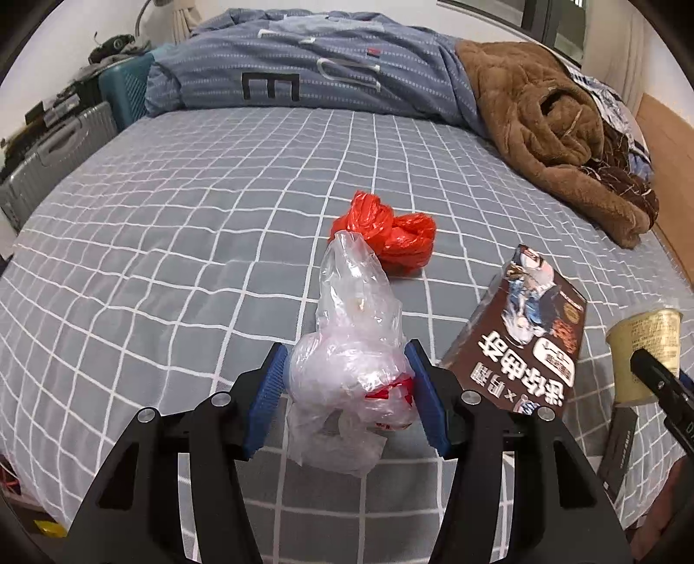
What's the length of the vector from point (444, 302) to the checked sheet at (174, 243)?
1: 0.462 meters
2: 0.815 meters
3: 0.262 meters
3: 0.262 meters
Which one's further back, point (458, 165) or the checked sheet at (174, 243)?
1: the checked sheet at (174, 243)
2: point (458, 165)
2: point (458, 165)
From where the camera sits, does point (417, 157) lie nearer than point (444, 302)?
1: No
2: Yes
1: No
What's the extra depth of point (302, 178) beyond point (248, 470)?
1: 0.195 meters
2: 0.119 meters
1: 0.195 meters
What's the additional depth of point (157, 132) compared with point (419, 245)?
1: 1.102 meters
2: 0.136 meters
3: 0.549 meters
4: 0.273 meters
4: 0.273 meters
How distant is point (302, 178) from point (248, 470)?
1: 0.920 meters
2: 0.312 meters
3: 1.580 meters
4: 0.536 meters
2: 0.312 meters
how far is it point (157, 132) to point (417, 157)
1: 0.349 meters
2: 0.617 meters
2: 0.617 meters
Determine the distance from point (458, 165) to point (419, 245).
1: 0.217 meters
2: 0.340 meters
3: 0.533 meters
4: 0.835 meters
2: 0.340 meters
